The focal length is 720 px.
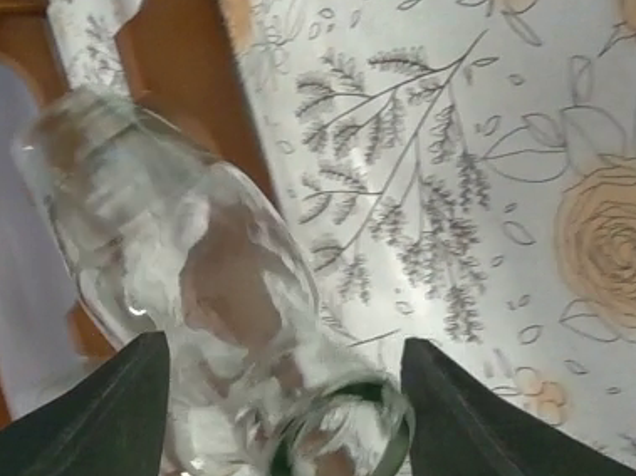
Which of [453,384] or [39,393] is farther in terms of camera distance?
[39,393]

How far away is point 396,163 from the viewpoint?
222 millimetres

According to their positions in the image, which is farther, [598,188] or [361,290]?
[361,290]

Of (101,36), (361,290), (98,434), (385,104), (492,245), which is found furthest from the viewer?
(101,36)

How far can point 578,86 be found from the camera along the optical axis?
0.165m

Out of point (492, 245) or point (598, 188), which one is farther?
point (492, 245)

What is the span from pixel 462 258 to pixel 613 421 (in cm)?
5.9

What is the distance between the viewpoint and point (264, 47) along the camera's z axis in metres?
0.265

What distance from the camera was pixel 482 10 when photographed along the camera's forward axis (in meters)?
0.181

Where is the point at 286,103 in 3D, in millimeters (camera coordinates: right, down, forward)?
(-12, -49, 262)

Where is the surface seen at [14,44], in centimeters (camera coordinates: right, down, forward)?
(-18.6, -11.9, 43.9)

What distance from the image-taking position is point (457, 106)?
19.6 cm

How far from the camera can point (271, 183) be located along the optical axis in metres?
0.282

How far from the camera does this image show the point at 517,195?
18.7 centimetres

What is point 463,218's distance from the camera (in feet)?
0.670

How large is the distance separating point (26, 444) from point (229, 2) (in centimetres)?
22.2

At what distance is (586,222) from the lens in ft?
0.563

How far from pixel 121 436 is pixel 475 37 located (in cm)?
13.2

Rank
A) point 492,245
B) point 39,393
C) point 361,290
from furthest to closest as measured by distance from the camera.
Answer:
1. point 39,393
2. point 361,290
3. point 492,245

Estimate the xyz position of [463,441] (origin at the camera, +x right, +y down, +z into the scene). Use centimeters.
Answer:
(1.9, 2.7, 9.4)

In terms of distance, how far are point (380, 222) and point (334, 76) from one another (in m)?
0.049

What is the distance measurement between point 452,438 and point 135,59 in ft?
0.659

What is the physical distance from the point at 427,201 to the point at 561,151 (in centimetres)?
5.0
